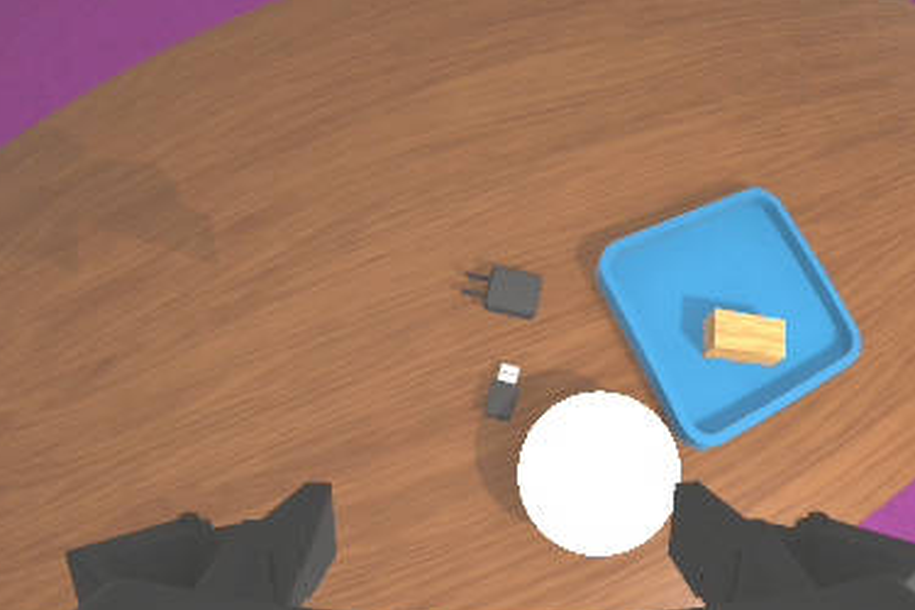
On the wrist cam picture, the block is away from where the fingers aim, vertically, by 3.0 cm up.
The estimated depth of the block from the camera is 35.2 cm.
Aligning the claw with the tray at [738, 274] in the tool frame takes 18.2 cm to the right and 7.5 cm up.
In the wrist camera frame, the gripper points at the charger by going up.
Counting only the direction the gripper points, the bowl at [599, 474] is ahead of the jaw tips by 20.8 cm.
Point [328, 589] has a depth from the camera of 32.7 cm.
